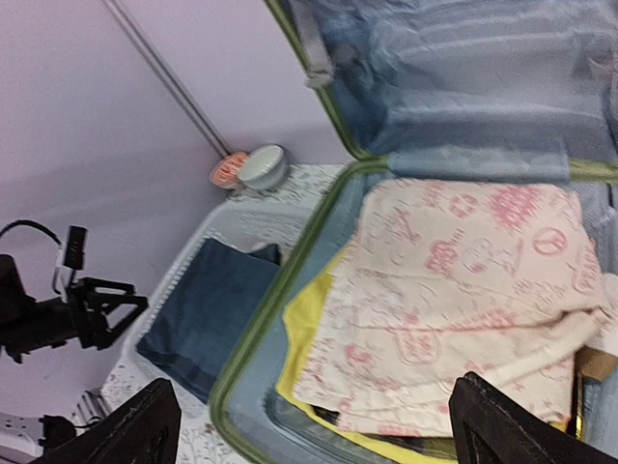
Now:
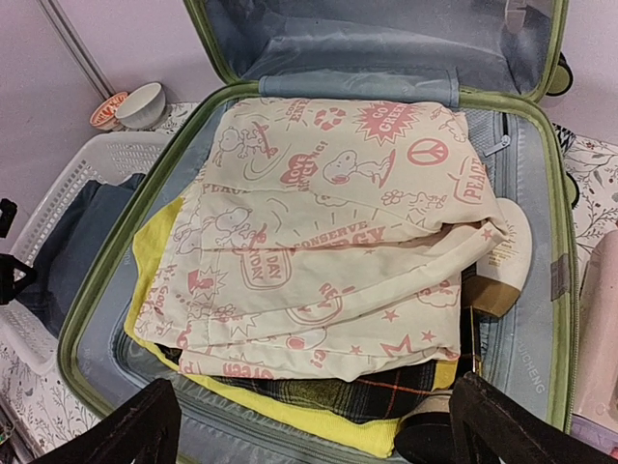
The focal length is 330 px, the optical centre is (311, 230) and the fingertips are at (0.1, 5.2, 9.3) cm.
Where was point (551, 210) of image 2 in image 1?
out of view
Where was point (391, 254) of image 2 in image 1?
[521, 336]
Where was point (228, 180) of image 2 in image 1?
[380, 265]
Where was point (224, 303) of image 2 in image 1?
[382, 375]
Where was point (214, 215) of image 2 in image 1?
[369, 297]
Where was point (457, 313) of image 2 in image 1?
[569, 383]
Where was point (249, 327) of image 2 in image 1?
[405, 396]
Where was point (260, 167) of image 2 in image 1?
[406, 253]
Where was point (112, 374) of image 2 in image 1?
[264, 427]
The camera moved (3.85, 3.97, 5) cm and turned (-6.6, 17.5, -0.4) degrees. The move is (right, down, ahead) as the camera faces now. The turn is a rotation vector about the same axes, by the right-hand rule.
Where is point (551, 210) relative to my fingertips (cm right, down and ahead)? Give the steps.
Match in image 1: out of view, so can't triangulate
Depth ~ 23.0 cm
Right of the camera ~ 20.6 cm
Down from the camera ~ -1.7 cm
From the fingertips = (right, down, depth) - fingertips = (20.6, -1.7, 23.0) - (0.1, 5.2, 9.3) = (20.5, -6.9, 13.7) cm
Between the fingers? no
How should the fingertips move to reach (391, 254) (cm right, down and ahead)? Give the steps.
Match in image 1: (521, 336)
Lens distortion: too large to triangulate
Depth ~ 20.9 cm
Right of the camera ~ 5.2 cm
Down from the camera ~ 1.6 cm
From the fingertips = (right, down, depth) - fingertips = (5.2, 1.6, 20.9) - (0.1, 5.2, 9.3) = (5.1, -3.6, 11.6) cm
Between the fingers? no
